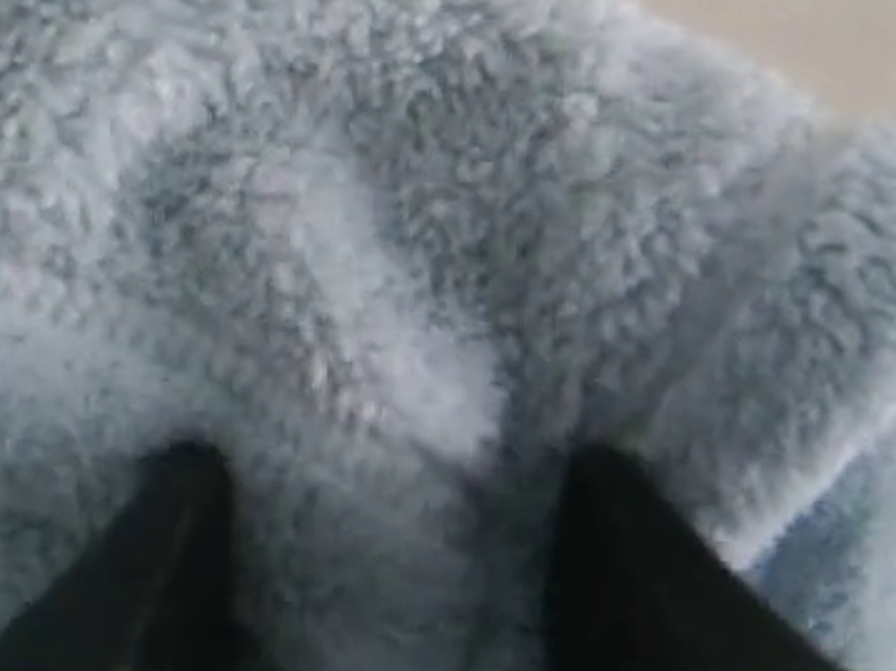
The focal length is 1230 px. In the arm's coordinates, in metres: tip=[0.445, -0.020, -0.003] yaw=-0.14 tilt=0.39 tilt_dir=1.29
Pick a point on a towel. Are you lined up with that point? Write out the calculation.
Towel: pixel (51, 150)
Going straight down, the gripper lands at: (399, 543)
Gap right in the image ≈ -0.035 m
Gap up in the image ≈ 0.038 m
Image right, in the arm's axes = (cos(yaw), sin(yaw)) = (cos(-0.14), sin(-0.14)) = (0.990, -0.140)
Image up, in the arm's axes = (-sin(yaw), cos(yaw)) = (0.140, 0.990)
Move = gap right × image right + gap up × image up = -0.035 × (0.990, -0.140) + 0.038 × (0.140, 0.990) = (-0.029, 0.043) m
Target = tip + move = (0.445, -0.020) + (-0.029, 0.043) = (0.416, 0.023) m
Distance to move = √((-0.029)² + 0.043²) = 0.052 m
Lined up (within 0.02 m)? 0.052 ≥ 0.02, so no
